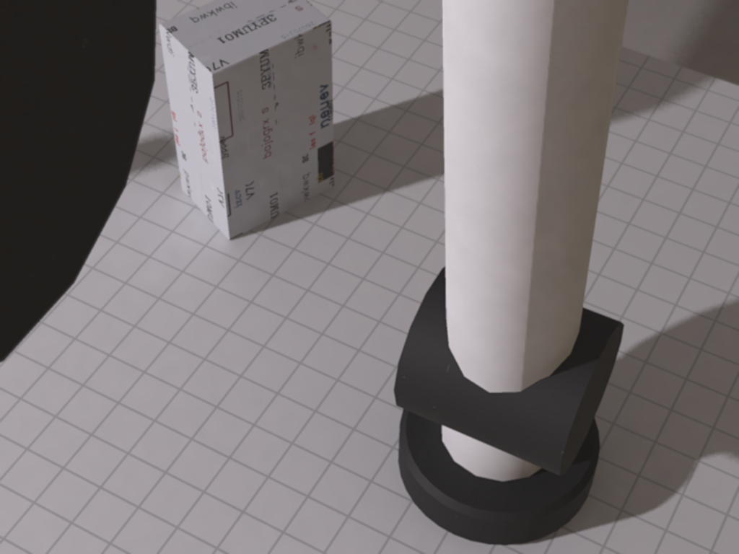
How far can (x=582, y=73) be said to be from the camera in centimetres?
50.1

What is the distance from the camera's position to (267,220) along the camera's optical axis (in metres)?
0.962

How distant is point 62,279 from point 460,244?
15.30 inches

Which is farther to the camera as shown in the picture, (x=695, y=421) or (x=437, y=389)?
(x=695, y=421)

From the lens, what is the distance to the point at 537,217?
571mm

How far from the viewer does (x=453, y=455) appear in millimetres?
783

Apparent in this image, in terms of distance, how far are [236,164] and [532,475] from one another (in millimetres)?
301

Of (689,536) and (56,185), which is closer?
(56,185)

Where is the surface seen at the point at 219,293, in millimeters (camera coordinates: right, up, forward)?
(-106, -11, 917)

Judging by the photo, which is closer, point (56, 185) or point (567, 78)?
point (56, 185)

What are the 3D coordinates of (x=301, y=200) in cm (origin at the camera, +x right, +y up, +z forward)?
(-5.1, 5.8, 97.3)

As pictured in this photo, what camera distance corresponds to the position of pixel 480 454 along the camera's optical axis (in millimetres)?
759

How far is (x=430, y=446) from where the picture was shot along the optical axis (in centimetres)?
79.1

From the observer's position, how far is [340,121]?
103.7 centimetres

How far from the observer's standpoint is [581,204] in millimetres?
580

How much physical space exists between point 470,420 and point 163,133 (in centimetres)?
42.2

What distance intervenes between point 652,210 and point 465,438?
0.302 meters
